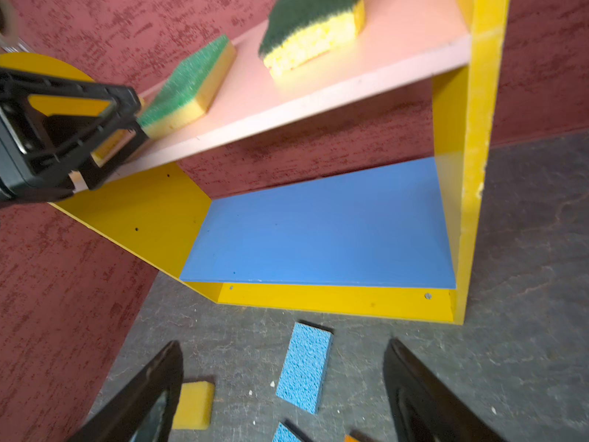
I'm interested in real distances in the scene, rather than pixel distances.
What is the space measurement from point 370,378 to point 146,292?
0.757m

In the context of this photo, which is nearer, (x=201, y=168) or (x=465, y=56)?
(x=465, y=56)

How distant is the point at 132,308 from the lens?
0.781 meters

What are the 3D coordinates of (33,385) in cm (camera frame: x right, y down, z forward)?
(-62.8, 36.9, 56.4)

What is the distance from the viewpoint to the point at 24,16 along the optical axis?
50.8 cm

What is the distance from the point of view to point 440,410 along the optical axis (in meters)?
0.066

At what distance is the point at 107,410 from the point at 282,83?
0.590ft

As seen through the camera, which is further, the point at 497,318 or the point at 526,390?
the point at 497,318

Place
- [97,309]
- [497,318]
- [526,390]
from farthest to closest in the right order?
[97,309], [497,318], [526,390]

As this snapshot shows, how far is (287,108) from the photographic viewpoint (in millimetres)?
158

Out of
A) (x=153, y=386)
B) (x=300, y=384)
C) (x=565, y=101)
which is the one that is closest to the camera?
(x=153, y=386)

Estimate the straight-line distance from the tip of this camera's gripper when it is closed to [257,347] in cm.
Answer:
47.0

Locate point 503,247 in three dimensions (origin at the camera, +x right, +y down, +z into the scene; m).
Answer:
(0.340, 0.040, 0.432)

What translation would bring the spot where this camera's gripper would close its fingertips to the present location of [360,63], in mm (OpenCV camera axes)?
(45, -133, 48)

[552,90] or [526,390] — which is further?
[552,90]

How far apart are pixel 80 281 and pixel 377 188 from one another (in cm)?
80.1

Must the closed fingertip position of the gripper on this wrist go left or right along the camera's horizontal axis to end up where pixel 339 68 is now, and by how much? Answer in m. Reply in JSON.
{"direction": "right", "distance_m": 0.034}

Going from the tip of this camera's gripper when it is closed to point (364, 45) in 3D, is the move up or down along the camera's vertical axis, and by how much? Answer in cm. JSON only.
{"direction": "up", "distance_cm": 14.7}

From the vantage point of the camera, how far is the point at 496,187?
489mm

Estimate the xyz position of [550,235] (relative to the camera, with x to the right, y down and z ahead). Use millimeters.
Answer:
(396, 20, 414)

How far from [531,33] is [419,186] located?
0.279m

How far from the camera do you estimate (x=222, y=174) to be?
2.674 feet

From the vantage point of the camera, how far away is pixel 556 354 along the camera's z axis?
34.3cm

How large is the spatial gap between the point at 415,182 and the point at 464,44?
29.9 cm

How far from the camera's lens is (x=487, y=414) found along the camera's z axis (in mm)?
339

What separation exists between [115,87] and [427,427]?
0.758ft

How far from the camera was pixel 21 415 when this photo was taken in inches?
21.40
